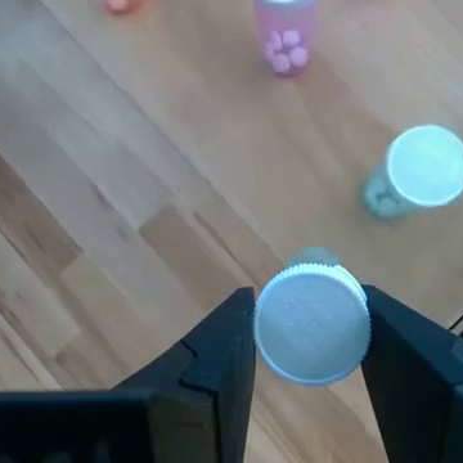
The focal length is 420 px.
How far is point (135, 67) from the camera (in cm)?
20.4
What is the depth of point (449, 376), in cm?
6.2
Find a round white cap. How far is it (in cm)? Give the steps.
Pixel: (311, 320)
Edge pixels: (311, 264), (311, 385)
Span in pixels = 385 − 264 = 121 px
Actual span ≈ 2.8 cm
Depth = focal length × actual span ÷ span in pixels = 420 × 2.8 ÷ 121 = 9.7 cm
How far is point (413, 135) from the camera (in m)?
0.134
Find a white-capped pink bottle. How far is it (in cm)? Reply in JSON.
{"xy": [286, 44], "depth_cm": 18.9}
